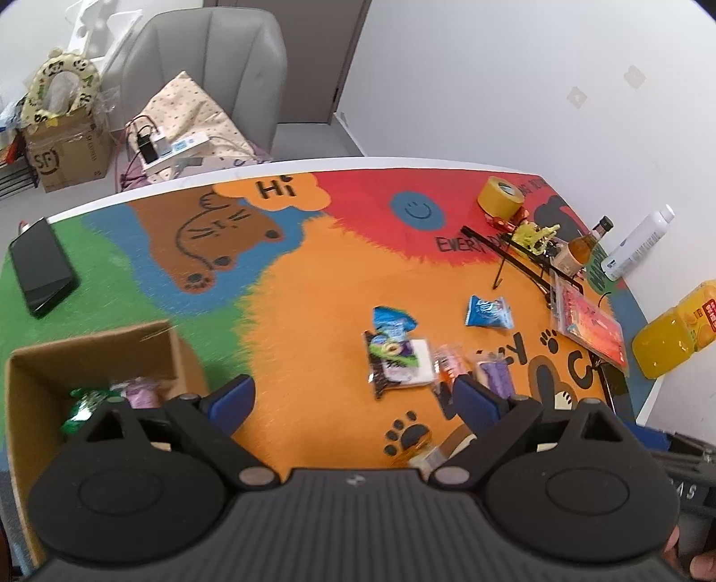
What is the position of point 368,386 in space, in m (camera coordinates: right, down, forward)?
(0.015, 0.089, 0.336)

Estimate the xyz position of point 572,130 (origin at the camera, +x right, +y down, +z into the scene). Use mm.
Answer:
(613, -475, 698)

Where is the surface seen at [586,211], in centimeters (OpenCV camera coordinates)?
(63.9, -24.4, 73.4)

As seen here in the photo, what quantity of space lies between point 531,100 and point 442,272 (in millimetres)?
783

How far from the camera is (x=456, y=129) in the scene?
1.100 m

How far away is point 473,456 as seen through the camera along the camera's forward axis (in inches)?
2.63

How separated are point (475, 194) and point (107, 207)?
2.088 ft

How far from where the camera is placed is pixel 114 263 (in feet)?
1.061

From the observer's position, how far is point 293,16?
1.261m

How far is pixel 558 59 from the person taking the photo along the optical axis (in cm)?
64.1

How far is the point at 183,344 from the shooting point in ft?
0.708

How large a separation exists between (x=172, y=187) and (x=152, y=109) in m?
0.513

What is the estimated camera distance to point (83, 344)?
0.591ft

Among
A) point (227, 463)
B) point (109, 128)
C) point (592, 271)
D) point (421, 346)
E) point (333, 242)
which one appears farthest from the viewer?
point (109, 128)

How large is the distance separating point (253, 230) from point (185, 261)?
97 millimetres

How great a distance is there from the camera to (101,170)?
1.230 meters

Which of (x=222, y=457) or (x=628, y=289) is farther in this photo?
(x=628, y=289)

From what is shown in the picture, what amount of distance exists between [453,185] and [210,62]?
76.0 cm

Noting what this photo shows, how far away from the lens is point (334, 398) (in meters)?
0.319

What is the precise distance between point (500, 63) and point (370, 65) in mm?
899

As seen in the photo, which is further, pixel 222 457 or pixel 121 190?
pixel 121 190

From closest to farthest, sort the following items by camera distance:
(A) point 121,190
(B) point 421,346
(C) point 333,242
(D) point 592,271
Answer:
(B) point 421,346 → (C) point 333,242 → (D) point 592,271 → (A) point 121,190

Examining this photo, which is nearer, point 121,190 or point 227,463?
point 227,463
